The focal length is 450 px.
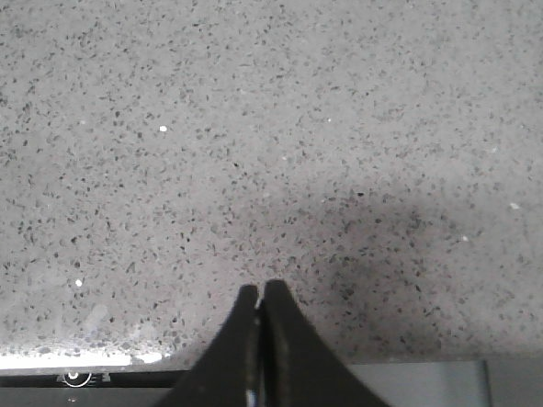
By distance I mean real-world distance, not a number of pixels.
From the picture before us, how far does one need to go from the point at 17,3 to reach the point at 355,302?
220 millimetres

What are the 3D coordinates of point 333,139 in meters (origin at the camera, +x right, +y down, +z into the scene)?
(0.030, -0.031, 0.221)

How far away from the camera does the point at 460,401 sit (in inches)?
7.95

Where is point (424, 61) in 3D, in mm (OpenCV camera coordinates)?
(78, -73, 234)

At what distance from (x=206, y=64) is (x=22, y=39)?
0.298ft

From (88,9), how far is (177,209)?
0.113 meters

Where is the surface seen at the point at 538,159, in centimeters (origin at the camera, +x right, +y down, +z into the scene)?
(13.1, -2.2, 22.6)

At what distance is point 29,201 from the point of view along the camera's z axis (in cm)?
20.4

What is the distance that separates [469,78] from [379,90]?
0.047 m

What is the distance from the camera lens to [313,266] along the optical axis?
0.207 metres

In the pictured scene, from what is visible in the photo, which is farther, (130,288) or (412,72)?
(412,72)

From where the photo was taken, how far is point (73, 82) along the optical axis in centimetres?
21.7

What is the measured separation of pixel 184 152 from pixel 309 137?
0.199 ft

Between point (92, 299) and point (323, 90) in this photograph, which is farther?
point (323, 90)

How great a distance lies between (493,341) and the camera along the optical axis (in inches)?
8.09

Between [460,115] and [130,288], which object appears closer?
[130,288]

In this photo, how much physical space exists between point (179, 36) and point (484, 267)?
0.605 feet

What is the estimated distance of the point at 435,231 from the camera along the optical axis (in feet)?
0.704

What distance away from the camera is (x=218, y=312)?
20.0 centimetres

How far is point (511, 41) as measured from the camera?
9.46 inches

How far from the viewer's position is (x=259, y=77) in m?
0.225
